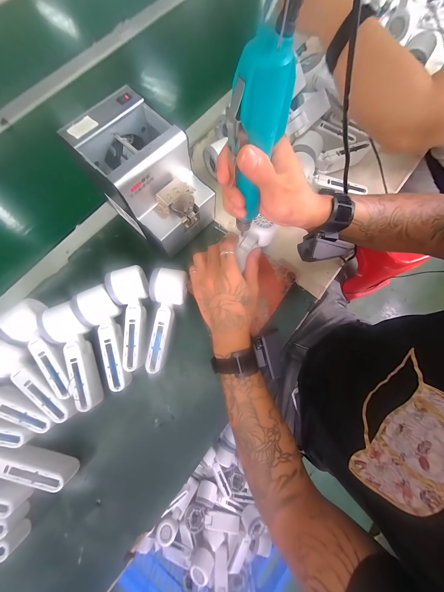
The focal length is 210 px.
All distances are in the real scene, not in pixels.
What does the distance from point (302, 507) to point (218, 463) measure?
0.515m

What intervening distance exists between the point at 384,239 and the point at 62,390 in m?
0.518

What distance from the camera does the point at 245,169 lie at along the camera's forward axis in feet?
0.601

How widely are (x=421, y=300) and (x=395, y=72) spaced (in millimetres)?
1229

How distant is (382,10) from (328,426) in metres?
0.951

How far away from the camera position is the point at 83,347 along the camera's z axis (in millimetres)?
324

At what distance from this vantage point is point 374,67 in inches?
10.86

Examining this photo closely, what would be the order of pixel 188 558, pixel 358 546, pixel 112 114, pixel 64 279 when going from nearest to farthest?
pixel 358 546
pixel 112 114
pixel 64 279
pixel 188 558

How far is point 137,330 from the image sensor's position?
12.73 inches

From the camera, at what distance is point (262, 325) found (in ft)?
1.080

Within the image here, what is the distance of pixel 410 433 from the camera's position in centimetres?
20.6

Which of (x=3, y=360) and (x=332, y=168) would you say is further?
(x=332, y=168)

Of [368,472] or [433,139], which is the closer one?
[368,472]

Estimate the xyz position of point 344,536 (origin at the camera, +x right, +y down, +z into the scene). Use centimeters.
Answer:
(12.1, 23.9, 20.5)

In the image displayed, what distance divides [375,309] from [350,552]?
3.740 ft

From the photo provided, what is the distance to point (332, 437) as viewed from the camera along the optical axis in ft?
1.103

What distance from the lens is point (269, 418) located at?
0.276 meters

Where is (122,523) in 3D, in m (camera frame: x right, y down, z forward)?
(-0.141, 0.323, 0.292)

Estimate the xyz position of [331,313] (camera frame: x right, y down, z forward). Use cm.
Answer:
(27.4, 4.4, 51.7)

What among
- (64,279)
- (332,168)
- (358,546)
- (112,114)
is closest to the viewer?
(358,546)

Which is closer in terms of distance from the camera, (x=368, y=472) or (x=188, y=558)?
(x=368, y=472)

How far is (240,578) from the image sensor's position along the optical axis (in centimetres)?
58.1

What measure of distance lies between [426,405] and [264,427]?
17.5 centimetres
